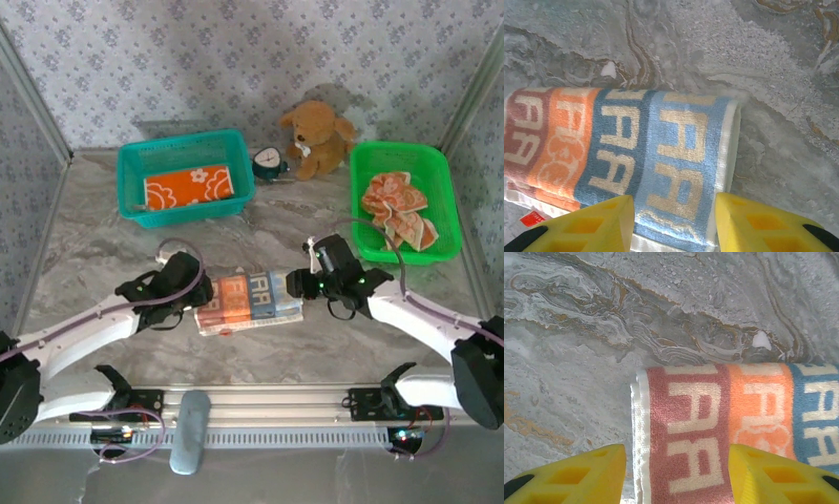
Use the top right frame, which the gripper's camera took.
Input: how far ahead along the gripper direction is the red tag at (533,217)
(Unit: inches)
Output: 3.6 inches.
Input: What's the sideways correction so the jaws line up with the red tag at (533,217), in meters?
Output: Left: 0.156 meters.
